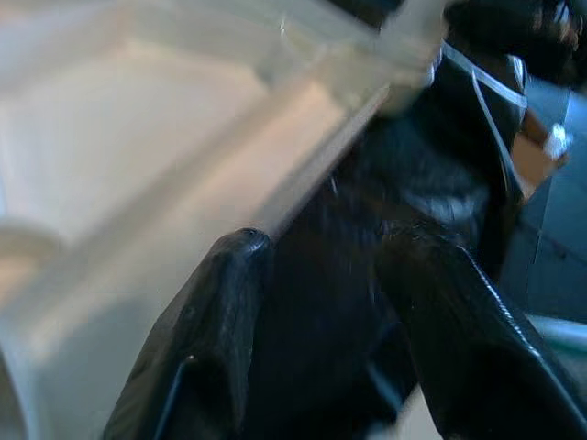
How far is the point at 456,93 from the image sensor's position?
30.6cm

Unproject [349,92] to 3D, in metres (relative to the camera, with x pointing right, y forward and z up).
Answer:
(0.032, 0.239, 0.083)

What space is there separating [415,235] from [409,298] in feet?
0.05

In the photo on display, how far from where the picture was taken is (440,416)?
0.07m

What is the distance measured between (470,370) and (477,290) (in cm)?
1.4

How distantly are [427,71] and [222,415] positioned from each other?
0.27 meters

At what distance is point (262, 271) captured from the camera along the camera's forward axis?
0.09 meters

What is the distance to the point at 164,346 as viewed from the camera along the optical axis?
0.06 metres

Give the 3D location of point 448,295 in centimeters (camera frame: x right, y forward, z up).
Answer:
(2.7, 6.7, -1.4)

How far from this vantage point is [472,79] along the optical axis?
0.31m

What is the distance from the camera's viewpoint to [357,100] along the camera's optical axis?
0.24m

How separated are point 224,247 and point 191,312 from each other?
21 millimetres

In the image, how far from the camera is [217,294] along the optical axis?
0.220ft

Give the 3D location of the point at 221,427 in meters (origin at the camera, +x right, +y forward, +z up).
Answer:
(-0.015, 0.067, -0.038)

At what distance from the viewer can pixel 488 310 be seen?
0.06m

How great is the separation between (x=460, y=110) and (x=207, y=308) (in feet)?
0.99

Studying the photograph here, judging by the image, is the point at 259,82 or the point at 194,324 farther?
the point at 259,82

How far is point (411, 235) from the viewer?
8.6cm

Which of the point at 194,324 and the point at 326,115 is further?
the point at 326,115

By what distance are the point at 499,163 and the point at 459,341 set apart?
277 millimetres
